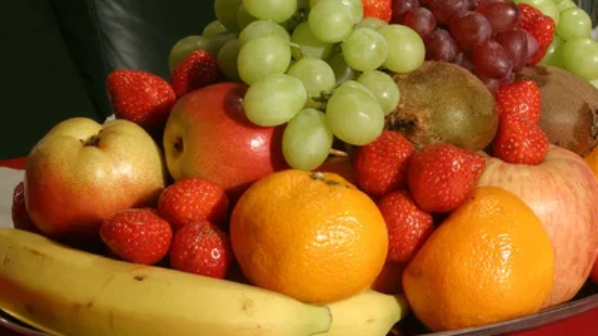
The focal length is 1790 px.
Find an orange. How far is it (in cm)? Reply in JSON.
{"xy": [309, 237], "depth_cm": 81.5}
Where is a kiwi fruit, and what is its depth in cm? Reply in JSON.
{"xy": [444, 107], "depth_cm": 90.3}
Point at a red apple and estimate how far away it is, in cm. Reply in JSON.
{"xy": [558, 211], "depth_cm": 87.4}
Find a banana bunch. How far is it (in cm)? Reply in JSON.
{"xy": [161, 301], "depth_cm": 79.9}
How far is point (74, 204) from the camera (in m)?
0.871
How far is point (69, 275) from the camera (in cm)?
82.4
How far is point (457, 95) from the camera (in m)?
0.906
